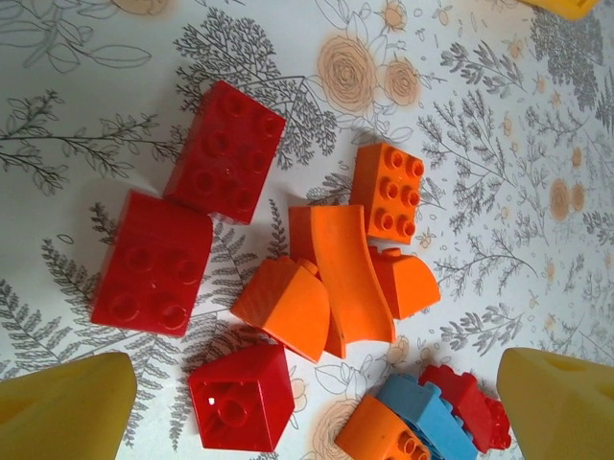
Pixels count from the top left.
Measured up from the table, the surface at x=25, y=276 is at 0 mm.
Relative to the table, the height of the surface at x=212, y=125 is 20 mm.
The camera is 156 mm above the table.
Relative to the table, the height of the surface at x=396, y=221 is 19 mm.
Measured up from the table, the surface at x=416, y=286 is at 32 mm.
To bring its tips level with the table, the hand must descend 80 mm.
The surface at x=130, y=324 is 20 mm above the table.
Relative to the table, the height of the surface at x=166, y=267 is 20 mm.
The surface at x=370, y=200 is 16 mm above the table.
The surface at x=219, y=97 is 20 mm above the table.
